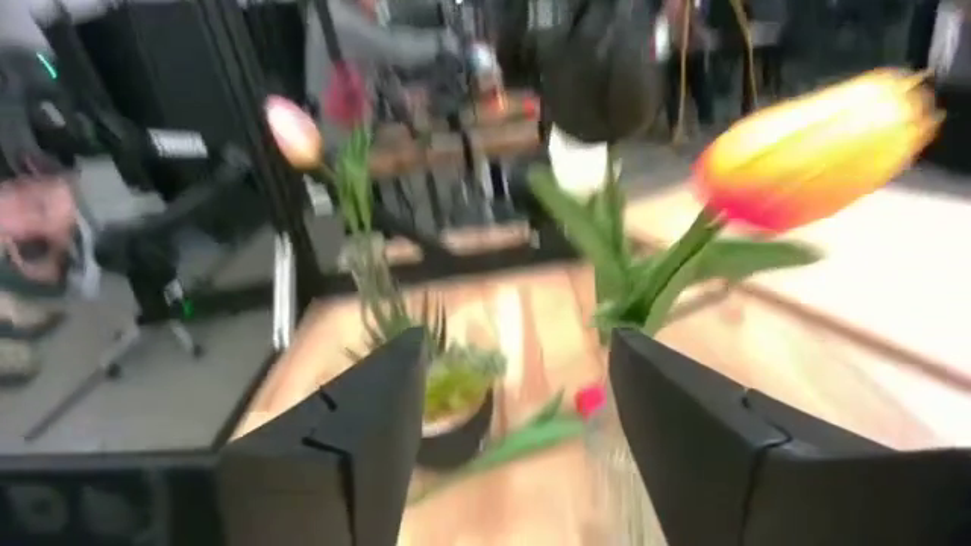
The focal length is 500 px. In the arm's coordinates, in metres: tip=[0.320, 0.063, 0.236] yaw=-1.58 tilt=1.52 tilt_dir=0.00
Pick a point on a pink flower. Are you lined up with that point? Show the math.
Pink flower: pixel (349, 120)
Spot straight below the gripper: below the picture
Gap right in the picture ≈ -0.114 m
Gap up in the picture ≈ 0.322 m
Picture right, in the arm's axes = (cos(yaw), sin(yaw)) = (cos(-1.58), sin(-1.58)) = (-0.009, -1.000)
Picture up, in the arm's axes = (-sin(yaw), cos(yaw)) = (1.000, -0.009)
Move = gap right * picture right + gap up * picture up = -0.114 * (-0.009, -1.000) + 0.322 * (1.000, -0.009) = (0.323, 0.111) m
Goal = tip + move = (0.320, 0.063) + (0.323, 0.111) = (0.643, 0.174) m
Distance to move = sqrt(0.323^2 + 0.111^2) = 0.342 m
Lined up (within 0.02 m)? 0.342 >= 0.02, so no
